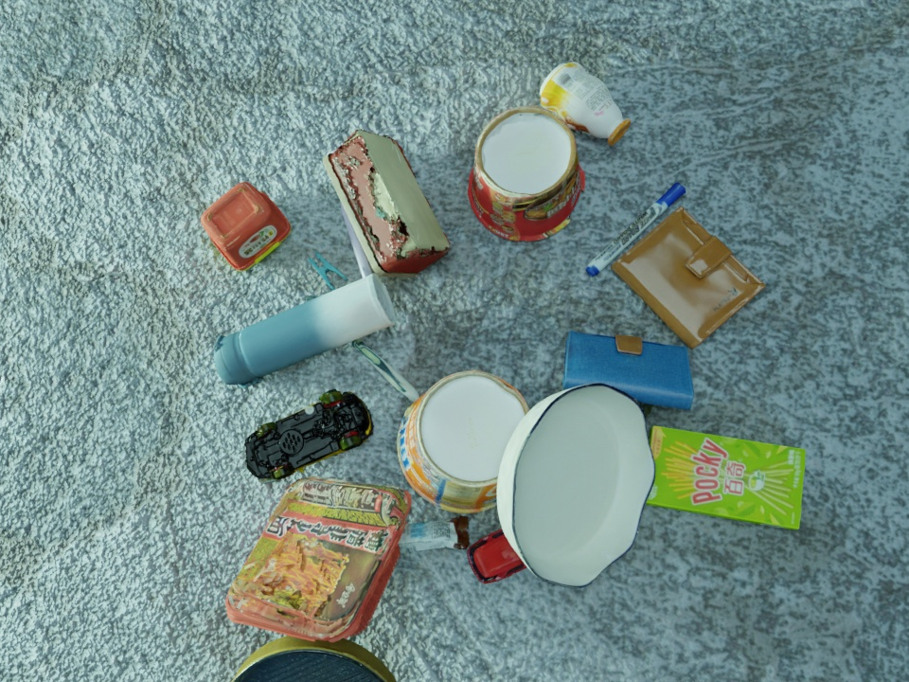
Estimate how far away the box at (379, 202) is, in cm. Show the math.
Opposite edges: (351, 135), (419, 272)
Real size across the view ≈ 17.9 cm
Size in the image = √((419 - 351)² + (272 - 135)²) = 153 px
Focal length ≈ 870 px
Distance from the camera = focal length · real size / size in the image = 870 · 17.9 / 153 = 101.8 cm
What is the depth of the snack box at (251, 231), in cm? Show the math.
Opposite edges: (221, 196), (269, 253)
Real size across the view ≈ 9.1 cm
Size in the image = √((269 - 221)² + (253 - 196)²) = 75 px
Distance from the camera = focal length · real size / size in the image = 870 · 9.1 / 75 = 105.6 cm
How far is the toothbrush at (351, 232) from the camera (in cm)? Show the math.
Opposite edges: (324, 159), (367, 275)
Real size across the view ≈ 15.3 cm
Size in the image = √((367 - 324)² + (275 - 159)²) = 124 px
Distance from the camera = focal length · real size / size in the image = 870 · 15.3 / 124 = 107.3 cm
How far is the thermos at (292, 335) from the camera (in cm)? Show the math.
Opposite edges: (215, 368), (388, 296)
Real size across the view ≈ 22.0 cm
Size in the image = √((388 - 215)² + (368 - 296)²) = 187 px
Distance from the camera = focal length · real size / size in the image = 870 · 22.0 / 187 = 102.4 cm
